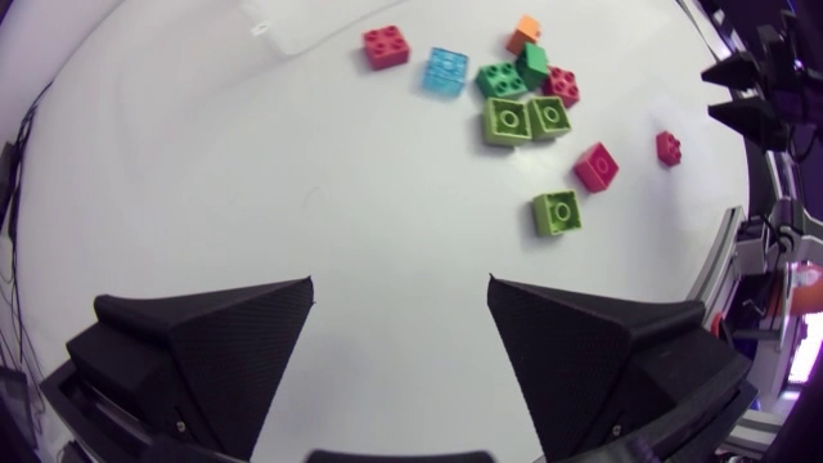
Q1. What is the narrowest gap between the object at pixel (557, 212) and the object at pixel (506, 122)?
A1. about 4 cm

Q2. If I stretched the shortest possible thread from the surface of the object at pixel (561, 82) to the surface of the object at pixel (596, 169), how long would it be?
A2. about 4 cm

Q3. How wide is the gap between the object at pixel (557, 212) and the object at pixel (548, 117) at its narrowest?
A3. about 5 cm

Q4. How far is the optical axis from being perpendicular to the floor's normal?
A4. about 82 degrees

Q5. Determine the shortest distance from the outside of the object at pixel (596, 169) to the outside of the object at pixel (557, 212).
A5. about 3 cm

